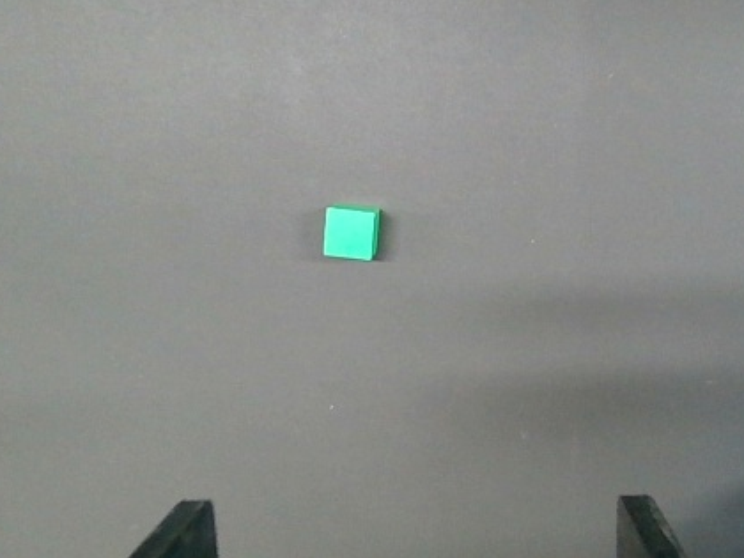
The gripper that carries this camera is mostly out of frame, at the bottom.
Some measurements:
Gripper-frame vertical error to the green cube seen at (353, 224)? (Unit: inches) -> It's 3 inches up.
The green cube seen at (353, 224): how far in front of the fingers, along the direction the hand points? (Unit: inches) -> 14 inches.
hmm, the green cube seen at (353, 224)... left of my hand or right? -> Left for the green cube seen at (353, 224).
